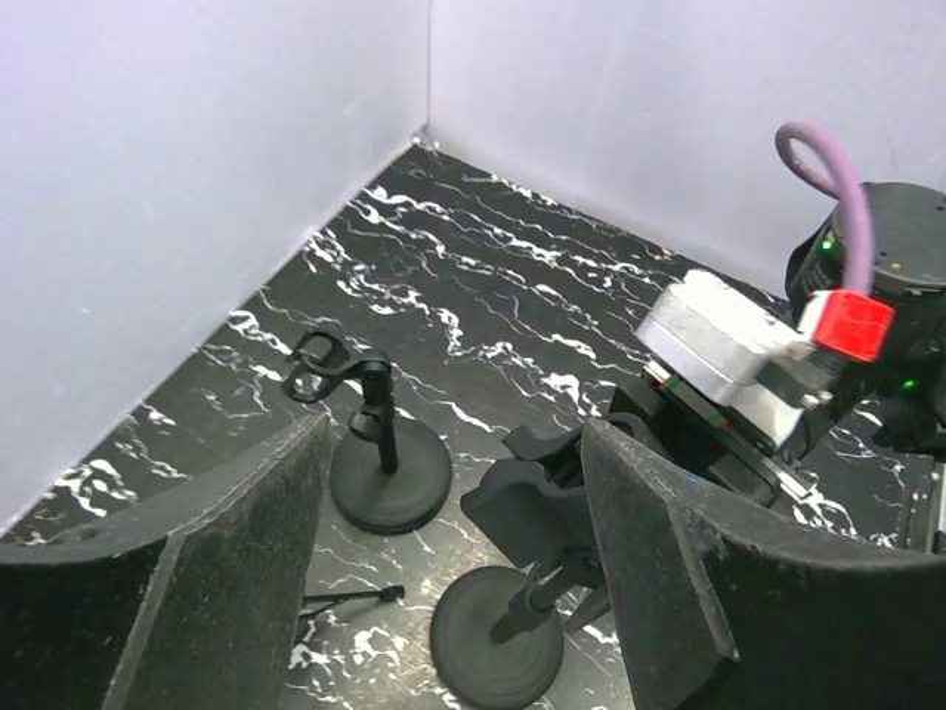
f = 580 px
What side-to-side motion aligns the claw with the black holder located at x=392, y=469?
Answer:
2.4 inches left.
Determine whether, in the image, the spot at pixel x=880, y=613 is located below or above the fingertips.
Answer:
Below.
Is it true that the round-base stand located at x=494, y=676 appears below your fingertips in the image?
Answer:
Yes.
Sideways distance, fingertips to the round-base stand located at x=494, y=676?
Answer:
1.1 inches right.
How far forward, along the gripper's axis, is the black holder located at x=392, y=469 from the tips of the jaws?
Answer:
7.1 inches.
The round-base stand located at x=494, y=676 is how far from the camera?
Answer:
18.1 inches.
